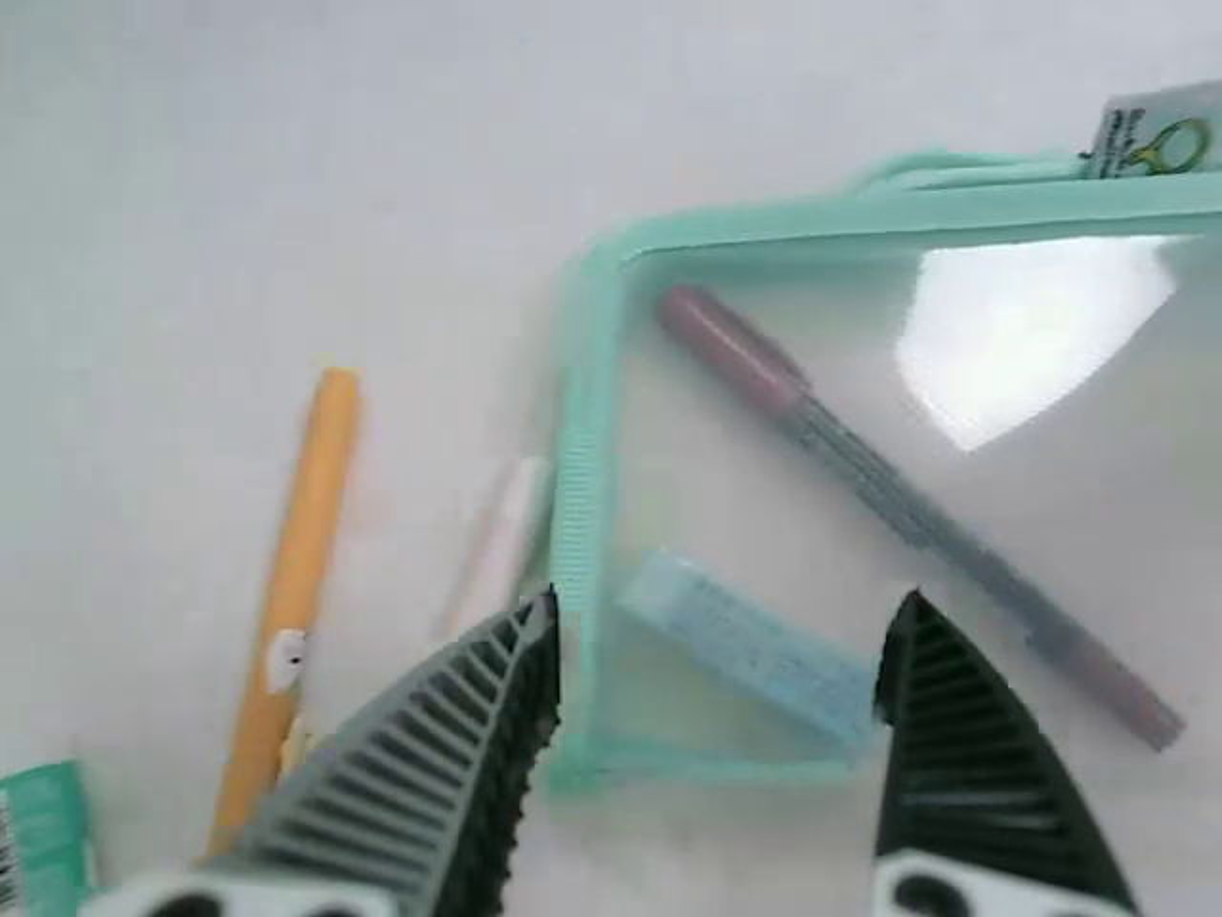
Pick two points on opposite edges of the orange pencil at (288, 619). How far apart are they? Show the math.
True size ≈ 1.3 cm
Endpoints: (258, 613), (312, 625)
Size in pixels = √((312 - 258)² + (625 - 613)²) = 55 px
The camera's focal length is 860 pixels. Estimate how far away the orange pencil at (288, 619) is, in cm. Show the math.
Distance from the camera = focal length × true size / size in pixels = 860 × 1.3 / 55 = 20.3 cm
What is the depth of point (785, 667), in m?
0.191
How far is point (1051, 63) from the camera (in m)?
0.225
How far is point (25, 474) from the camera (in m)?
0.236
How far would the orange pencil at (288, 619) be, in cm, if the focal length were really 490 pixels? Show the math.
Distance from the camera = focal length × true size / size in pixels = 490 × 1.3 / 55 = 11.6 cm
